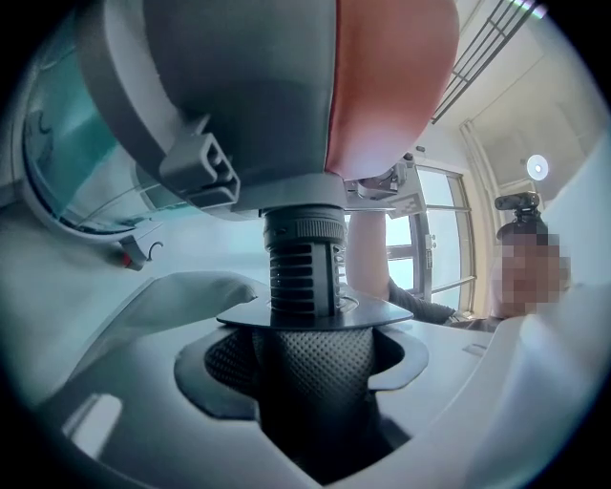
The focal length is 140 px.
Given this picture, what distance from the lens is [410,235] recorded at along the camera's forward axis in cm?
228.2

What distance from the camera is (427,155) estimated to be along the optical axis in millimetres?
2091

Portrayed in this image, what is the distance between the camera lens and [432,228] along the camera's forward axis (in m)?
2.23

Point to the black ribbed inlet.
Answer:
(303, 263)

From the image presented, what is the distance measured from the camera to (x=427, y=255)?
217.2 centimetres

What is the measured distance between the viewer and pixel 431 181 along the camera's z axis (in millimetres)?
2352

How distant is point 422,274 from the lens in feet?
7.17

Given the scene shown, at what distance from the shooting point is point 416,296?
2.16 m

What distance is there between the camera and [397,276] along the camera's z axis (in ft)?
7.34
